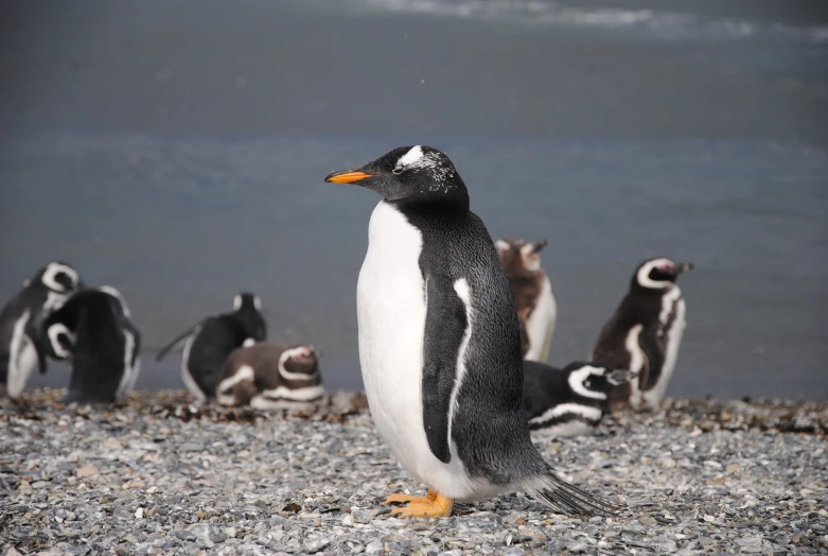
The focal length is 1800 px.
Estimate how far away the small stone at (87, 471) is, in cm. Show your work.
Edge pixels: (76, 473), (99, 471)
True size ≈ 11.0 cm
Size in pixels = √((99 - 76)² + (473 - 471)²) = 23 px
Depth = focal length × true size / size in pixels = 1800 × 11.0 / 23 = 860.9 cm
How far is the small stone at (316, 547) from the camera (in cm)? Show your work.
Edge pixels: (305, 548), (331, 542)
True size ≈ 8.0 cm
Size in pixels = √((331 - 305)² + (548 - 542)²) = 27 px
Depth = focal length × true size / size in pixels = 1800 × 8.0 / 27 = 533.3 cm
